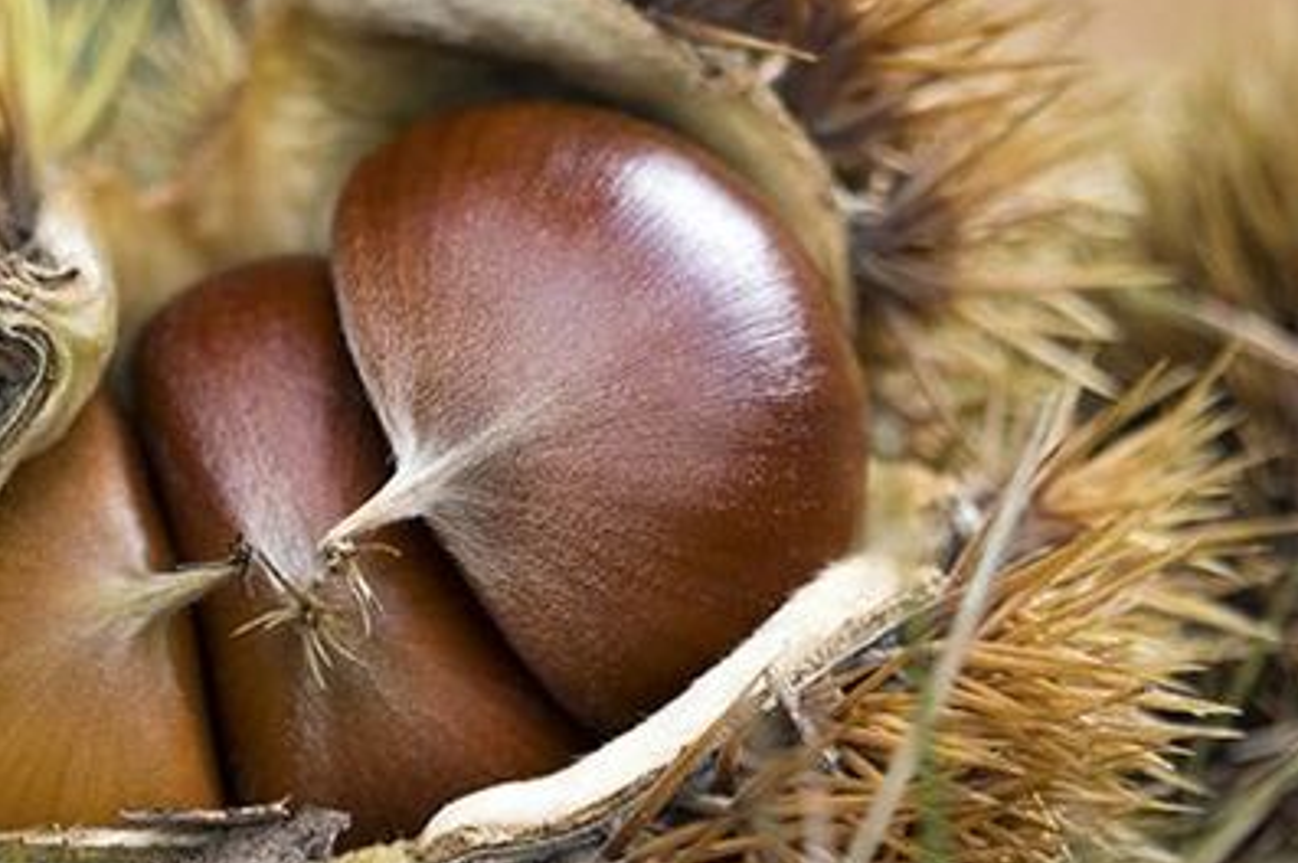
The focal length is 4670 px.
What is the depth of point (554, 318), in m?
0.21
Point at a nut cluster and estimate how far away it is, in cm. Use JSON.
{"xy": [390, 498], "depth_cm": 21.0}
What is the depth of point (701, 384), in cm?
21.5
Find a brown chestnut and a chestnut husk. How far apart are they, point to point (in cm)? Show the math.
Brown chestnut: at (603, 393), depth ≈ 21.4 cm
Chestnut husk: at (86, 184), depth ≈ 23.0 cm
Offset in the image plane ≈ 2.7 cm
Depth offset = 23.0 - 21.4 = 1.6 cm
Total distance = sqrt(offset in the image plane^2 + depth offset^2) = sqrt(2.7^2 + 1.6^2) = 3.1 cm
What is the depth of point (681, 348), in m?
0.21
